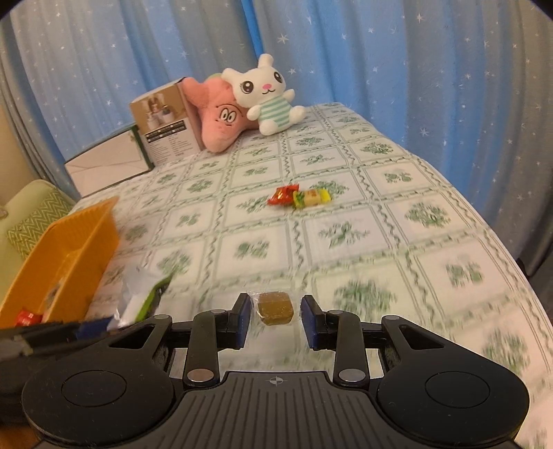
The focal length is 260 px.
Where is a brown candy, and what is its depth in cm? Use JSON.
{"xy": [275, 307], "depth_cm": 14.2}
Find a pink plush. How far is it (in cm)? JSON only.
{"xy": [223, 119], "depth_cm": 52.8}
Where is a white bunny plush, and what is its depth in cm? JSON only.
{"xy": [258, 89], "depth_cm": 47.3}
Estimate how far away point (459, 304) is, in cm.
17.3
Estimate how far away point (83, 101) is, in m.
0.796
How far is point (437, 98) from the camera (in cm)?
57.8
